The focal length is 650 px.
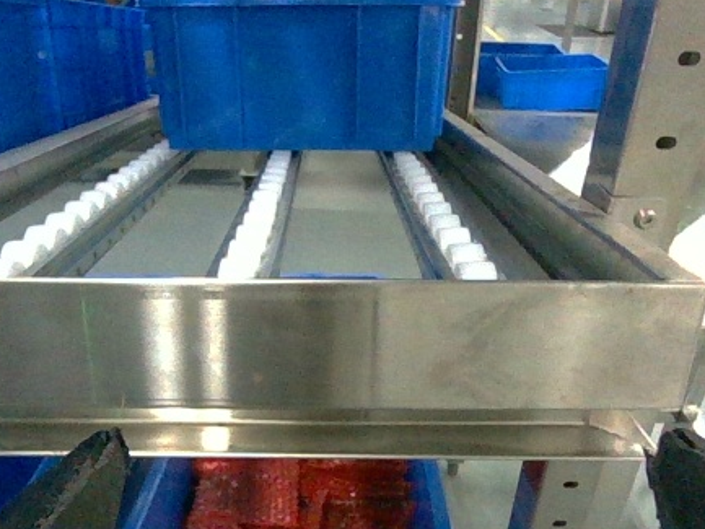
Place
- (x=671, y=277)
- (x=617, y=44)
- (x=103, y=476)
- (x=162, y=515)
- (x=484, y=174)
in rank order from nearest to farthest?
(x=103, y=476), (x=671, y=277), (x=617, y=44), (x=484, y=174), (x=162, y=515)

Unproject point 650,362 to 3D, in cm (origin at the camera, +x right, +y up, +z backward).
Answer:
(14.0, -4.6, -31.2)

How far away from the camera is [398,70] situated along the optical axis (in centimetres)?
73.5

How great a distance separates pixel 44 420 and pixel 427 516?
0.54 meters

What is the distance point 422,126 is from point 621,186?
0.37 meters

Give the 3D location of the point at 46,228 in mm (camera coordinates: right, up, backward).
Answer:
(-217, 25, -456)

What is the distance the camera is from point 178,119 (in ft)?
2.50

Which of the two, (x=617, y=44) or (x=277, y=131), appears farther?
(x=277, y=131)

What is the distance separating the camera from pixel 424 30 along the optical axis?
0.72 metres

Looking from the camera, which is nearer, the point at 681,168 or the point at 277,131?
the point at 681,168

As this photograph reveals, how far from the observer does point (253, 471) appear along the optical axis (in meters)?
0.87

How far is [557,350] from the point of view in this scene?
1.013ft

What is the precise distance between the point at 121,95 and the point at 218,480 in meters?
0.61

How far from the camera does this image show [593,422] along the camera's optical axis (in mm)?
327

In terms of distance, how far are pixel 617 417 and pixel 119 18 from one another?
93.7cm

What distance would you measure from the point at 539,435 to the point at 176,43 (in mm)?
592

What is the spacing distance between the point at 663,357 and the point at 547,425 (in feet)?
0.21

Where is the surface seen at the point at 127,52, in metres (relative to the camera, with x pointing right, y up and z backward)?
(-0.359, 0.338, -1.048)

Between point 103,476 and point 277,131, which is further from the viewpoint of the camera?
point 277,131

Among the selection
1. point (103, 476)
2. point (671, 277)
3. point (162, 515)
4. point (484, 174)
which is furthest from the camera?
point (162, 515)

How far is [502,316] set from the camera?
30.2 centimetres

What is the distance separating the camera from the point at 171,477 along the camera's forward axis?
0.80 m

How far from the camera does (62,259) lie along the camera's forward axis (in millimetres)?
447
